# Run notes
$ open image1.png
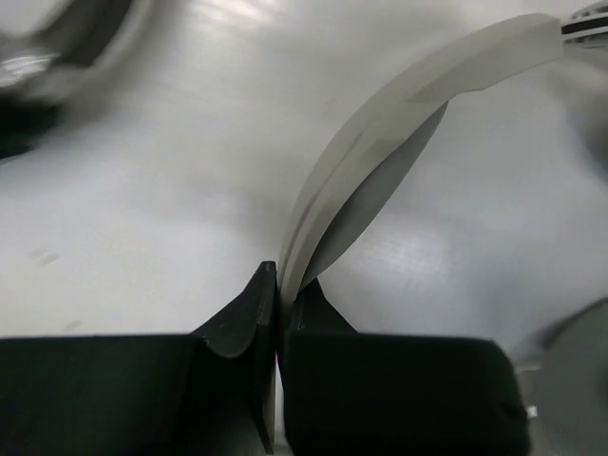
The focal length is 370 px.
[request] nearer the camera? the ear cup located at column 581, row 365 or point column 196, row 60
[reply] Point column 196, row 60.
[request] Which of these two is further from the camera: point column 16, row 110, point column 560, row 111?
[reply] Point column 560, row 111.
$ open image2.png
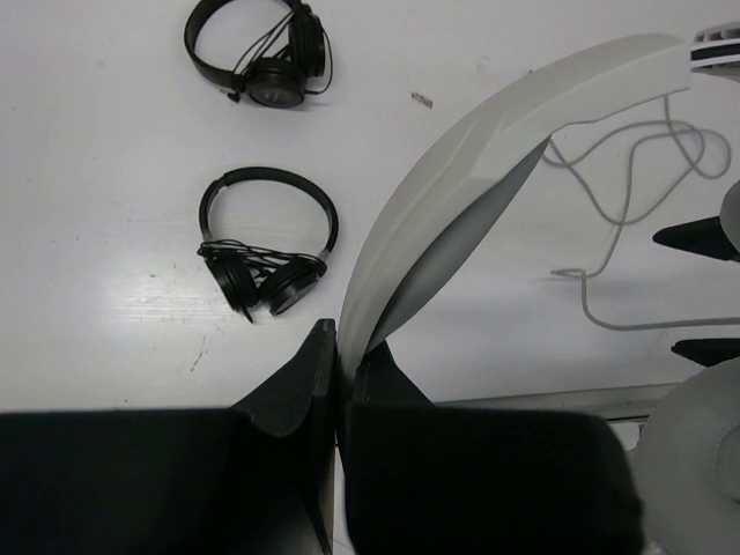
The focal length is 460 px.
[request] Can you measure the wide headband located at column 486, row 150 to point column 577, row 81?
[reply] About 22 mm.
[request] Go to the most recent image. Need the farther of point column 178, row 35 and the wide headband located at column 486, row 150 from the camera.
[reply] Point column 178, row 35.
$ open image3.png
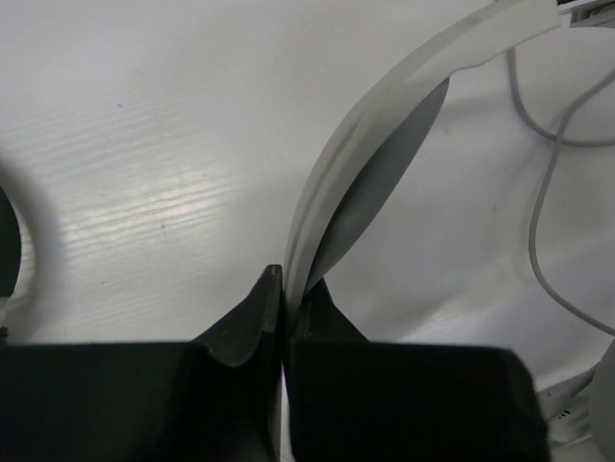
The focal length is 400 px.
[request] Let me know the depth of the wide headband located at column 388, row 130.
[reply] About 95 mm.
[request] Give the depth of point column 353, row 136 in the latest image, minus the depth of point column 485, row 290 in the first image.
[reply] -80 mm.
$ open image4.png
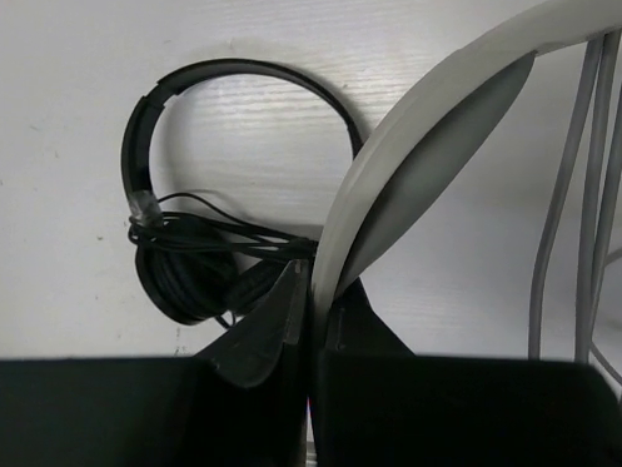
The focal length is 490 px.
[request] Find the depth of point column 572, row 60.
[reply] About 271 mm.
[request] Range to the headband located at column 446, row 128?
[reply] About 106 mm.
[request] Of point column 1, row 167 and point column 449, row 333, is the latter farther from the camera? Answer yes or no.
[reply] No.
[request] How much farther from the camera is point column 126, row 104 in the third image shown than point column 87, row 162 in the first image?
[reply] 70 mm.
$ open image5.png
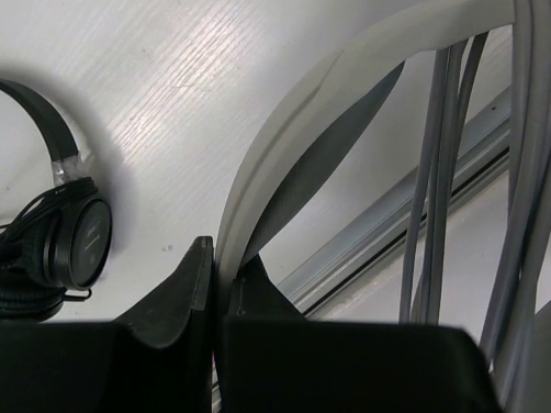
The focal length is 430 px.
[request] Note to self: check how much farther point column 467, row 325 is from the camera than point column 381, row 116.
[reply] About 59 mm.
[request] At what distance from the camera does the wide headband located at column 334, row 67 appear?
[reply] About 104 mm.
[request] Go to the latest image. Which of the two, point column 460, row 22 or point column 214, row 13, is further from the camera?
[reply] Point column 214, row 13.
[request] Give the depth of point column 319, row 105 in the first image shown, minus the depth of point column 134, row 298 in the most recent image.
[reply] -205 mm.
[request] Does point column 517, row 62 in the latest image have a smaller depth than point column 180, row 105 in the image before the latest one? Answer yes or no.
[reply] Yes.
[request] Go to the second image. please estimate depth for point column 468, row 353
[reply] About 565 mm.
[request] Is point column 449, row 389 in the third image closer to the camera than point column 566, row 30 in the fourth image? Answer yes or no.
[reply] Yes.
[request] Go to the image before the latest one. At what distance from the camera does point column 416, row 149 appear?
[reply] About 105 mm.
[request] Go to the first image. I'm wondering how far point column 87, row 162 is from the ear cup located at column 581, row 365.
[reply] About 234 mm.
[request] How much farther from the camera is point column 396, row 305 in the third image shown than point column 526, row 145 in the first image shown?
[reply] 105 mm.
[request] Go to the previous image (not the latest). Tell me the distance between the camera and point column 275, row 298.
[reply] About 116 mm.
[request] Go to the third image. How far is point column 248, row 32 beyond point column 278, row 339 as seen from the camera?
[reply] About 128 mm.
